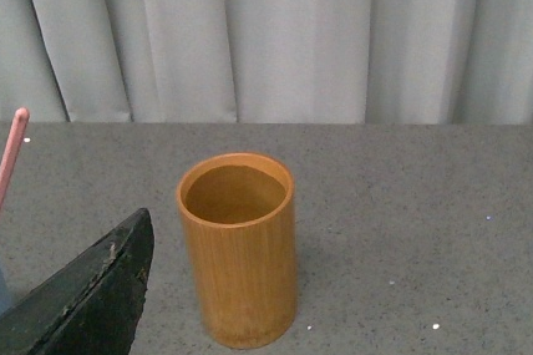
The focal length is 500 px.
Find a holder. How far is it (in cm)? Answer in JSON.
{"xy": [237, 247], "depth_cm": 32.4}
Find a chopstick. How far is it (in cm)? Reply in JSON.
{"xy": [0, 192], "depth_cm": 28.3}
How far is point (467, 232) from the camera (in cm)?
48.5
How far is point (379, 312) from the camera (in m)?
0.408
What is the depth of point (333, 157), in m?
0.587
